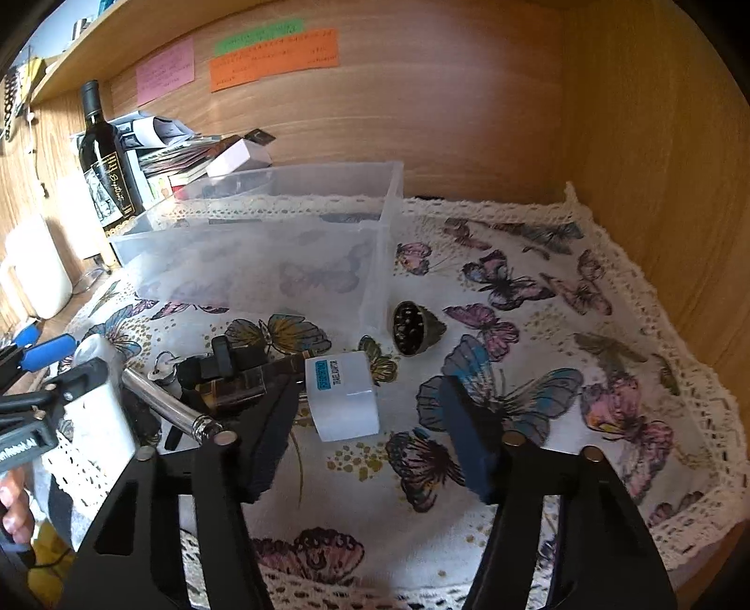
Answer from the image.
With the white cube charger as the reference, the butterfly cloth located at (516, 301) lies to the right in the picture.
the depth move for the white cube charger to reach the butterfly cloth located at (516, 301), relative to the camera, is farther
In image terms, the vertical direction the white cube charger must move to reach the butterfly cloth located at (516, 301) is up.
